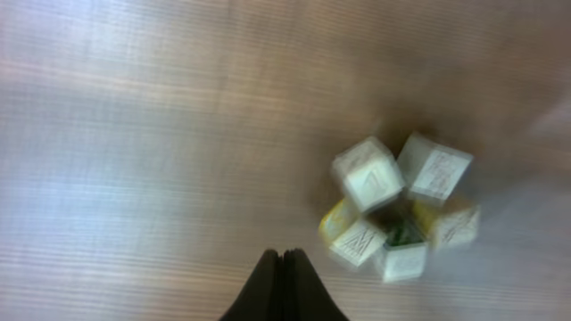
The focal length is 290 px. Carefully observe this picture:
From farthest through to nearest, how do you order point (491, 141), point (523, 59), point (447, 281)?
point (447, 281), point (491, 141), point (523, 59)

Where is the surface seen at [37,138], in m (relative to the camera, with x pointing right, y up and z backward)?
(-0.153, 0.014, -0.176)

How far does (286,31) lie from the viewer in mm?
166

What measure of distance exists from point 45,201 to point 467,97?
0.29m

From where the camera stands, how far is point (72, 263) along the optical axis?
0.707ft

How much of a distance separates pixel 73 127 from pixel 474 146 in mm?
270

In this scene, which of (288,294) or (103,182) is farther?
(103,182)

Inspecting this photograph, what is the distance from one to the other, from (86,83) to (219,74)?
0.08m

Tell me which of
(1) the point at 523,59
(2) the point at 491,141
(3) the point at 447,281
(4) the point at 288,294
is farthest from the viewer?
(3) the point at 447,281

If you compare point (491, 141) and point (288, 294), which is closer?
point (288, 294)

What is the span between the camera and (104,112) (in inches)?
6.86

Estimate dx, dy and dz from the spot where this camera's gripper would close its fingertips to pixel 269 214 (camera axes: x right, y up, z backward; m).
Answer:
(-0.011, -0.006, -0.120)

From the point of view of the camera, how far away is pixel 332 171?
0.677 ft

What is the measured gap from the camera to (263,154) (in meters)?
0.20

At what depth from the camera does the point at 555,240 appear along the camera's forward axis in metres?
0.26

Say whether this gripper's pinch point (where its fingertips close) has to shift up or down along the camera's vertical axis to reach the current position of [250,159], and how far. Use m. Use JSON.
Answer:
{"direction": "up", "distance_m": 0.035}

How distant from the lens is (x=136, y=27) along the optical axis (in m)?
0.16

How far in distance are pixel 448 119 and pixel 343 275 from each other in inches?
5.92

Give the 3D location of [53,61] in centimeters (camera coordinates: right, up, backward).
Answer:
(-13.0, 5.6, -16.0)

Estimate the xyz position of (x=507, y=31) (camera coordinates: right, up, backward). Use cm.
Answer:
(13.8, 8.1, -17.9)

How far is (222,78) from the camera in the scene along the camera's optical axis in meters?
0.17

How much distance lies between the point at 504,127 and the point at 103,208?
29.0 cm

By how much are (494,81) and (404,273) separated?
15.0 cm

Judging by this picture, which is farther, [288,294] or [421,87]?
[421,87]

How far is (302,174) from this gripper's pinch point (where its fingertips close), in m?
0.11

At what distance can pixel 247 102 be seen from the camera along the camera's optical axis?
0.592 ft

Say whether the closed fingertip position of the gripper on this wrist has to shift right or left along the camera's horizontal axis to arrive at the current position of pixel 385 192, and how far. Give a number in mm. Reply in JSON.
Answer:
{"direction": "right", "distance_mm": 64}
